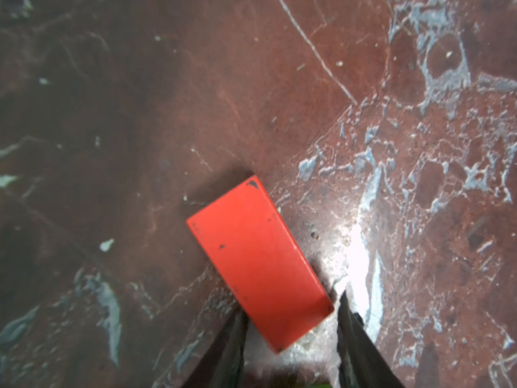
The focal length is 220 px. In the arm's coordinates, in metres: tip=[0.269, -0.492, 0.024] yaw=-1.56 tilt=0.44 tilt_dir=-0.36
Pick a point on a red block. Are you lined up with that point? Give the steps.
Red block: pixel (259, 256)
Going straight down, the gripper lands at: (291, 314)
Gap right in the picture ~ -0.014 m
Gap up in the picture ~ 0.027 m
Picture right, in the arm's axes = (cos(yaw), sin(yaw)) = (cos(-1.56), sin(-1.56)) = (0.011, -1.000)
Picture up, in the arm's axes = (-sin(yaw), cos(yaw)) = (1.000, 0.011)
Move = gap right * picture right + gap up * picture up = -0.014 * (0.011, -1.000) + 0.027 * (1.000, 0.011) = (0.027, 0.014) m
New position = tip + move = (0.269, -0.492) + (0.027, 0.014) = (0.296, -0.478) m
Distance to move = sqrt(0.027**2 + 0.014**2) = 0.030 m
Lined up (within 0.02 m)? 0.030 >= 0.02, so no
